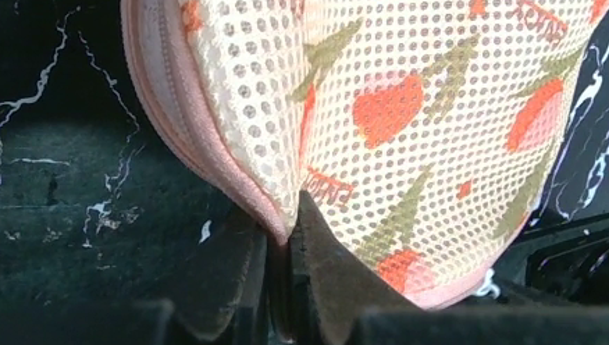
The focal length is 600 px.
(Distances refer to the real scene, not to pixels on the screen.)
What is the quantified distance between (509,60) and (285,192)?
0.090 metres

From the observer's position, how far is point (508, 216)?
19.5 centimetres

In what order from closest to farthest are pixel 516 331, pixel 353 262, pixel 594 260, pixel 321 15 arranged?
pixel 516 331 → pixel 353 262 → pixel 321 15 → pixel 594 260

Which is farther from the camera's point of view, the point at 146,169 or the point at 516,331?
the point at 146,169

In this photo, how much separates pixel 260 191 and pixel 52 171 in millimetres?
89

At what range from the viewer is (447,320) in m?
0.034

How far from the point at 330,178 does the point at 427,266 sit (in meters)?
0.043

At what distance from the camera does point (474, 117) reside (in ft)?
0.563

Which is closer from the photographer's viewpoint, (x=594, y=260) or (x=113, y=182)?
(x=113, y=182)

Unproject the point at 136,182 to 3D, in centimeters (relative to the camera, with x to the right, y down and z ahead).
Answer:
(-5.4, 0.3, 19.2)

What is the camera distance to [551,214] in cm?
41.2

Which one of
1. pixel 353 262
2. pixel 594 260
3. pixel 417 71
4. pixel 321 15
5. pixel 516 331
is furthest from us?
pixel 594 260

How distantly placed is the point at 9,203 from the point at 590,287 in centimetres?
44.1

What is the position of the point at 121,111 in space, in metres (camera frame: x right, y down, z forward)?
(-0.054, -0.018, 0.177)

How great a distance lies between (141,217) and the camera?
20.0 cm

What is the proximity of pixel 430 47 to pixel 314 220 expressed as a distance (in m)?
0.064

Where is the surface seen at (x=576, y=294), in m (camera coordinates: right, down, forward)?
(0.211, 0.094, 0.477)

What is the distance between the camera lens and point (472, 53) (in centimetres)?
16.3

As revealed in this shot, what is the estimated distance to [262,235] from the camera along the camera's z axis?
113 millimetres

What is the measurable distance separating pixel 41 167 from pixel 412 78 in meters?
0.107

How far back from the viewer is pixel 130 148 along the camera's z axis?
0.606ft

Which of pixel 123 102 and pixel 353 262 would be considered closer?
pixel 353 262

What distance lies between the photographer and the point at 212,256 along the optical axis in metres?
0.100
